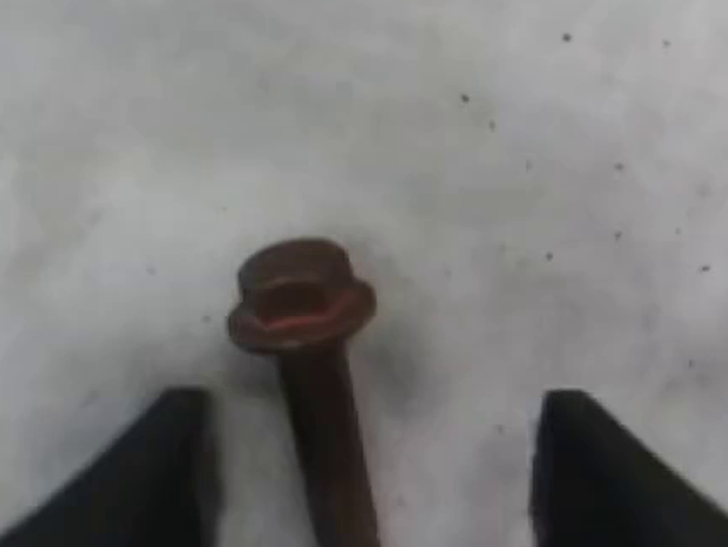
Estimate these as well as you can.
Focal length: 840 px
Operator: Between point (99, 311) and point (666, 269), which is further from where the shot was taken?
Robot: point (666, 269)
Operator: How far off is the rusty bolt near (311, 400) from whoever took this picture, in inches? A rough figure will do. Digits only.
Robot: 5
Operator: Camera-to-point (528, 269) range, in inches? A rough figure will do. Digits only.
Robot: 5
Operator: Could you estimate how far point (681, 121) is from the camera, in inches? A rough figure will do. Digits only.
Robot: 5
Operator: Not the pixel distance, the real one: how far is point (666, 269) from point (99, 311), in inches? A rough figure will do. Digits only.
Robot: 3
